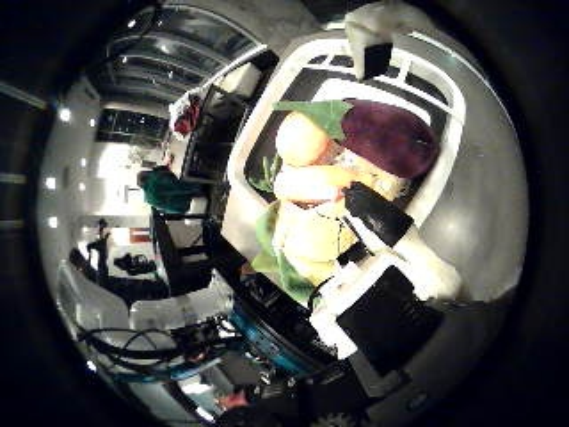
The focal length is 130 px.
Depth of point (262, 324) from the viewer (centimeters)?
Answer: Approximately 30.8 centimeters
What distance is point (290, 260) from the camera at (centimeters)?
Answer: Approximately 11.5 centimeters
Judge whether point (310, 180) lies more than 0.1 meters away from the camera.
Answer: Yes
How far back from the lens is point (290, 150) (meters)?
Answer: Approximately 0.185 meters
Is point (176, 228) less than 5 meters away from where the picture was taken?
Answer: Yes
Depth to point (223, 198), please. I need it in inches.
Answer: Approximately 68.1 inches
